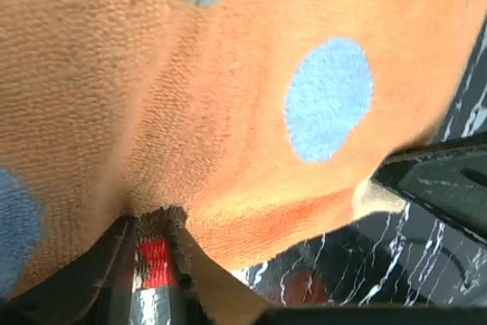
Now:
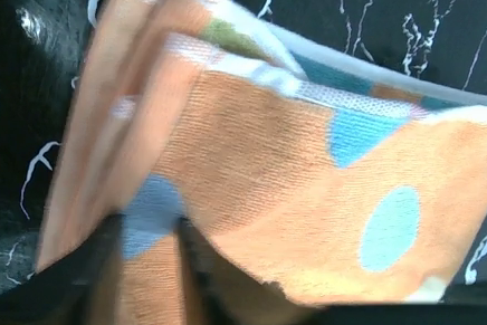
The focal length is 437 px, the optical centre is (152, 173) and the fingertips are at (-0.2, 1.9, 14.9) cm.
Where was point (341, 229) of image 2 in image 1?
[245, 110]
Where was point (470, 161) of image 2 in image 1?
out of view
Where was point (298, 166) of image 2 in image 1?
[117, 15]
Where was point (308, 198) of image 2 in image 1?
[167, 63]
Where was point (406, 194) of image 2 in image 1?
[342, 50]
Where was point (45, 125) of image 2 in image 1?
out of view
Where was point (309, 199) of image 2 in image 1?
[170, 65]
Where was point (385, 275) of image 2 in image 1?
[334, 165]
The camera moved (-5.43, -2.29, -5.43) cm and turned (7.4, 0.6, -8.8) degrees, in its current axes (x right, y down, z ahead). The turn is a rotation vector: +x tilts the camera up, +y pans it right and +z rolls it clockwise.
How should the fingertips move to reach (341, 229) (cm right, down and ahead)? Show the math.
Same point in image 1: (245, 110)
Lens distortion: small
Corrected for the turn = (245, 110) rotated by (-7.4, -0.6, 8.8) degrees = (244, 181)
Shift in x = 244 - 341 = -97 px
Pixels from centre = 244 - 152 = 92 px
Depth = (focal length × move right - pixels from centre × move ahead) / shift = (437 × (-5.43) - 92 × (-5.43)) / (-97) = (-2372.91 - (-499.56)) / (-97) = -1873.35 / (-97) = 19.3 cm
Right of the camera = (x - centre x) × depth / focal length = (341 - 152) × 19.3 / 437 = 8.3 cm
Down from the camera = (y - centre y) × depth / focal length = (229 - 173) × 19.3 / 437 = 2.5 cm
From the fingertips = (right, down, depth) - fingertips = (8.3, 2.5, 19.3) - (-0.2, 1.9, 14.9) = (8.5, 0.6, 4.4) cm
Between the fingers? no
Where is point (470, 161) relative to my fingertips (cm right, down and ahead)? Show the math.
Same point in image 1: out of view, so can't triangulate
Estimated depth ≈ 20.8 cm
Right of the camera ≈ 15.4 cm
Down from the camera ≈ -0.6 cm
From the fingertips = (right, down, depth) - fingertips = (15.4, -0.6, 20.8) - (-0.2, 1.9, 14.9) = (15.6, -2.5, 5.9) cm
Between the fingers? no
